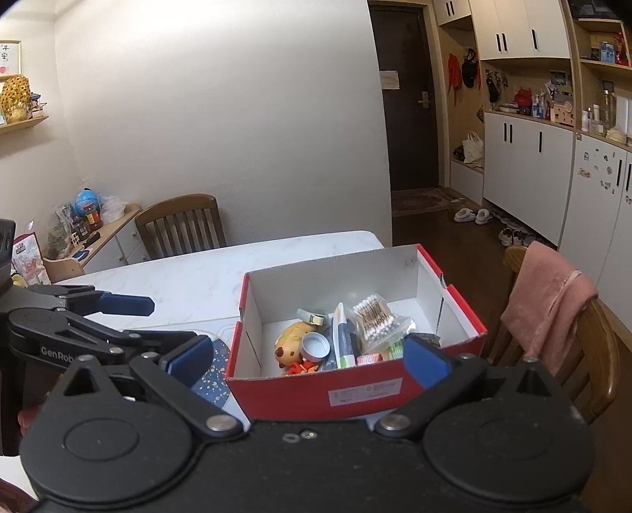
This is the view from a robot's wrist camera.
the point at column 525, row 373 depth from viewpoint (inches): 2.8
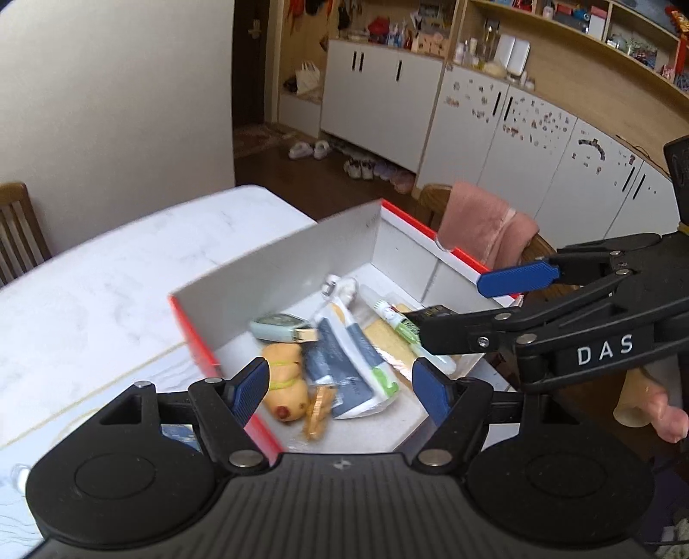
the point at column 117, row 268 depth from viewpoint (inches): 16.1
